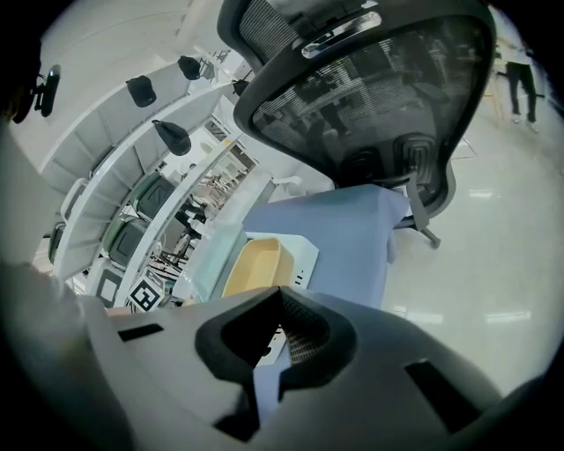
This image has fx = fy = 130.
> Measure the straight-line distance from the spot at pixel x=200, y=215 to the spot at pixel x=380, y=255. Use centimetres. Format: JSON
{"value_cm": 226.2}
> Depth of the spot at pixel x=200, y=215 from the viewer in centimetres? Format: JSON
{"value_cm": 191.0}
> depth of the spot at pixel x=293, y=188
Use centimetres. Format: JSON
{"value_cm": 100.9}
